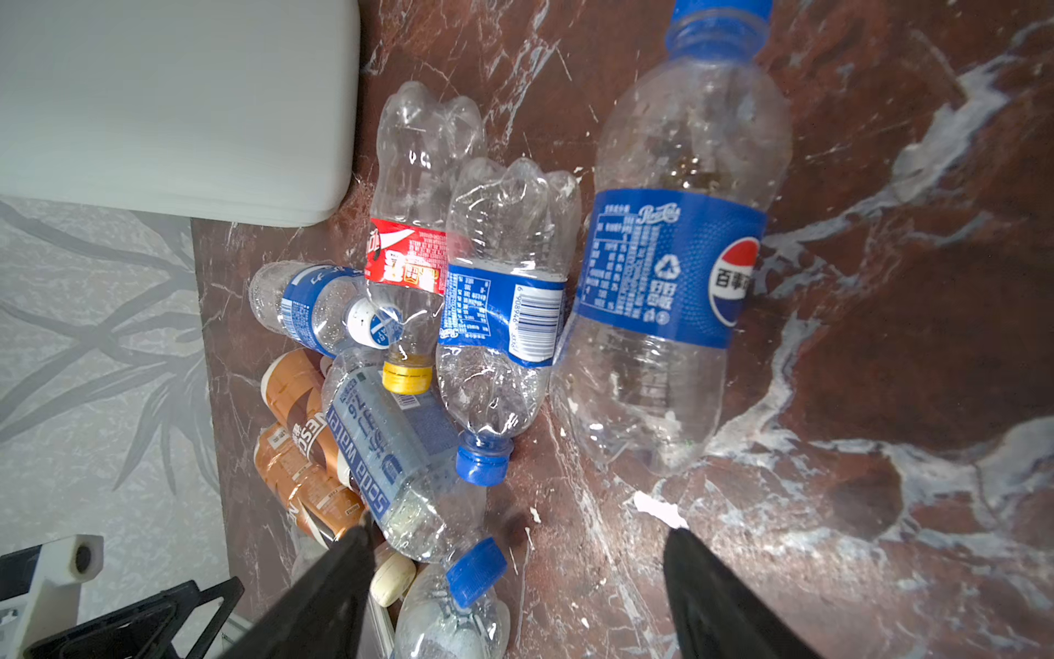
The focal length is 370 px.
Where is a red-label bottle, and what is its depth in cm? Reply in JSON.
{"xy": [408, 257], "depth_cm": 19.7}
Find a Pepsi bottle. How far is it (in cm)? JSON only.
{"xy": [673, 273], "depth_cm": 11.4}
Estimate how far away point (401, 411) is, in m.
0.230
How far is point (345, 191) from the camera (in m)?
0.322
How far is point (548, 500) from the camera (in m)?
0.210
